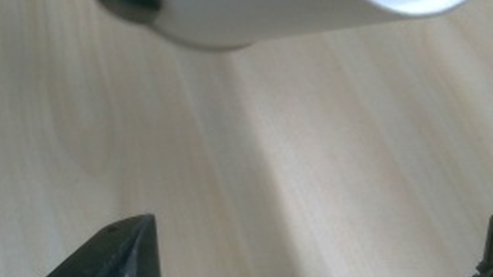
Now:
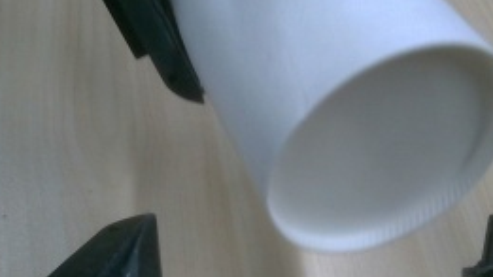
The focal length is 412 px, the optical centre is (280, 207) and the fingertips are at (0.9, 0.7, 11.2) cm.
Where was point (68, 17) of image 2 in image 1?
[35, 26]
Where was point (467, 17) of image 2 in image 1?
out of view
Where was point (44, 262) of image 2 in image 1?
[40, 262]
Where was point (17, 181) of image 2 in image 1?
[4, 182]
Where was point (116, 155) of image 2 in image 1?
[99, 150]
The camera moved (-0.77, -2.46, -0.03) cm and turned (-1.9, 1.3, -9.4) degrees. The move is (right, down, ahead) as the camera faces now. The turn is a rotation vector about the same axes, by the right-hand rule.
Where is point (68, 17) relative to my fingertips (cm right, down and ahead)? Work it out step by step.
Match in image 1: (35, 26)
Lens distortion: small
Without the rotation = (35, 26) rotated by (1.9, -1.3, 9.4) degrees = (53, -33)
Parallax in y = -33 - 17 = -50 px
Pixels from centre = -33 - 207 = -240 px
Depth = (focal length × move down - pixels from centre × move ahead) / parallax = (412 × (-2.46) - (-240) × (-0.03)) / (-50) = (-1013.52 - 7.2) / (-50) = -1020.72 / (-50) = 20.4 cm
Right of the camera = (x - centre x) × depth / focal length = (68 - 280) × 20.4 / 412 = -10.5 cm
Down from the camera = (y - centre y) × depth / focal length = (17 - 207) × 20.4 / 412 = -9.4 cm
Offset = (right, down, depth) - fingertips = (-10.5, -9.4, 20.4) - (0.9, 0.7, 11.2) = (-11.4, -10.1, 9.2) cm
Between the fingers? no
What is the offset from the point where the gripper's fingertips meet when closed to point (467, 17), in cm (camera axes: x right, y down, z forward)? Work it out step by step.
Match in image 1: out of view, so can't triangulate
Depth by eye ≈ 25.1 cm
Right of the camera ≈ 11.5 cm
Down from the camera ≈ -11.7 cm
Offset = (right, down, depth) - fingertips = (11.5, -11.7, 25.1) - (0.9, 0.7, 11.2) = (10.6, -12.4, 13.9) cm
Between the fingers? no
